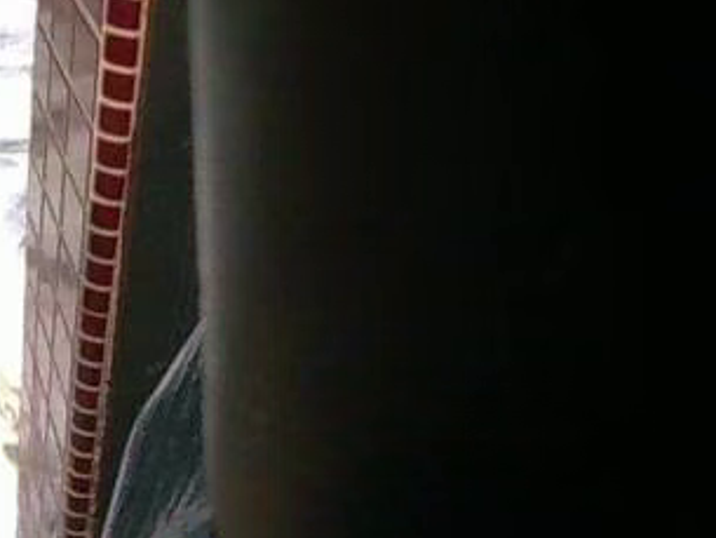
Could you estimate how far the spot at pixel (517, 337) is from the camera? Tell me briefly.
The depth is 2.5 inches.
How far away does the spot at pixel (106, 78) sit from the point where this was shot? Tell me briefly.
16.1 inches or so.
Range to the spot at pixel (390, 395)? Tell me briefly.
2.6 inches from the camera.
Checking: how far is the spot at pixel (151, 38) from my camera right now? Tell me briefly.
15.6 inches.
Looking at this photo, would you say the spot at pixel (109, 426) is nearer to the camera than the spot at pixel (315, 167)? Yes or no?
no
